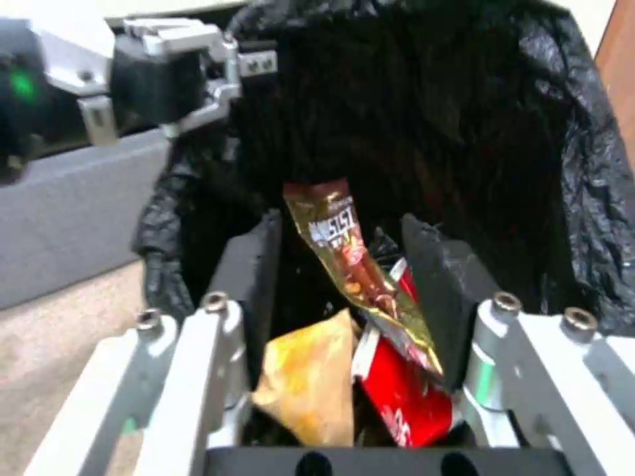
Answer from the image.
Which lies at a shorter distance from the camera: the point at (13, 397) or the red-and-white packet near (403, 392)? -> Looks like the red-and-white packet near (403, 392).
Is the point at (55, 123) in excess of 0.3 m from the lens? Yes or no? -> No
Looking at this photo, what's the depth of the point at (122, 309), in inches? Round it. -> 23 in or so.
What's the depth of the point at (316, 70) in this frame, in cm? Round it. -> About 25 cm from the camera.
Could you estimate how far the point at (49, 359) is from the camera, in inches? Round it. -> About 20 in.
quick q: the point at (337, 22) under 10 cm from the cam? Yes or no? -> No
